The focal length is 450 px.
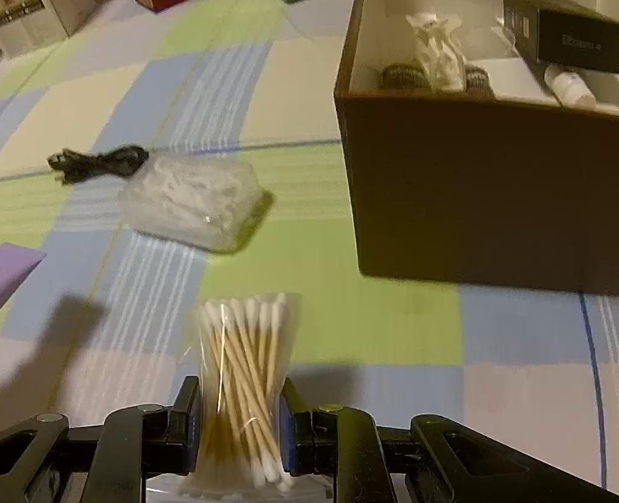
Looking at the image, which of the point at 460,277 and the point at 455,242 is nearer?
the point at 455,242

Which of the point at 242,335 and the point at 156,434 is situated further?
the point at 242,335

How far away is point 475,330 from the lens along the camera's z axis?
22.0 cm

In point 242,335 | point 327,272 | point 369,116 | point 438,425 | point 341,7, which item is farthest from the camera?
point 341,7

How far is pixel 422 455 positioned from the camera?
0.262ft

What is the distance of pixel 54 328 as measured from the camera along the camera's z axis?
254 mm

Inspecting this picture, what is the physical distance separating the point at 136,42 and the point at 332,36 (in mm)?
256

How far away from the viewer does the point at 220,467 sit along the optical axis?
11.8cm

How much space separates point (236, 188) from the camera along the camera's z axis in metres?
0.28

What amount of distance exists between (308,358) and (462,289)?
9.0 centimetres

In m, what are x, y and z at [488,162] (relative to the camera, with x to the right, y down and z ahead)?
(0.071, -0.035, 0.168)

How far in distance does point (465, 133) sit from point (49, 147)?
15.49 inches

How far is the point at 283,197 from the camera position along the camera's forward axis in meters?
0.30

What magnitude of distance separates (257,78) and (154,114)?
0.10m

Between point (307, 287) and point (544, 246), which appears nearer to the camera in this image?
point (544, 246)

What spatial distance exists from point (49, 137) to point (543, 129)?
0.44 m

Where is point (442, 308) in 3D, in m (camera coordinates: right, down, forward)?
(0.070, 0.029, 0.231)

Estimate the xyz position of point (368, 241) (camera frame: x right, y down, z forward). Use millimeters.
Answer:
(29, -5, 226)

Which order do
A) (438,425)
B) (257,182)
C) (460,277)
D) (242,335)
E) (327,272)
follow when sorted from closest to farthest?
(438,425) < (242,335) < (460,277) < (327,272) < (257,182)

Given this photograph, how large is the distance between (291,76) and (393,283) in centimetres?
23.3

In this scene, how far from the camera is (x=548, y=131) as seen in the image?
0.491 feet

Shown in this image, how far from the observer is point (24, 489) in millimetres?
53

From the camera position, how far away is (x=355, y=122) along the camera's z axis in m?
0.17
